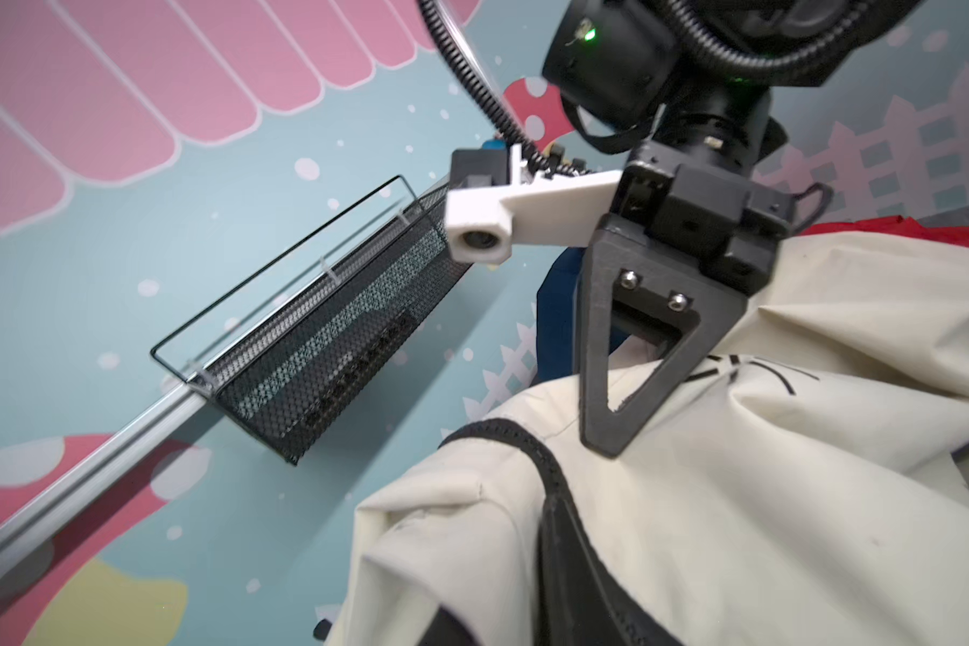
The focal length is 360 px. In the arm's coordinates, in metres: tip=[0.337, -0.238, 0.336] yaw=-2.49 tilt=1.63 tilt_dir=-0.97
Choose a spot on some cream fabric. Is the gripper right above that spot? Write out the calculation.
Cream fabric: pixel (841, 485)
Going straight down, the gripper lands at: (521, 517)
Offset right in the image ~ 0.074 m
Offset up in the image ~ 0.010 m
Image right, in the arm's axes = (cos(yaw), sin(yaw)) = (cos(-2.49), sin(-2.49)) = (-0.795, -0.606)
Image up, in the arm's axes = (-sin(yaw), cos(yaw)) = (0.606, -0.795)
Move = offset right * image right + offset up * image up = 0.074 * (-0.795, -0.606) + 0.010 * (0.606, -0.795) = (-0.053, -0.053) m
New position = tip + move = (0.337, -0.238) + (-0.053, -0.053) = (0.284, -0.291) m
Length of the move = sqrt((-0.053)**2 + (-0.053)**2) = 0.075 m
Lined up (within 0.02 m)? 0.075 >= 0.02, so no
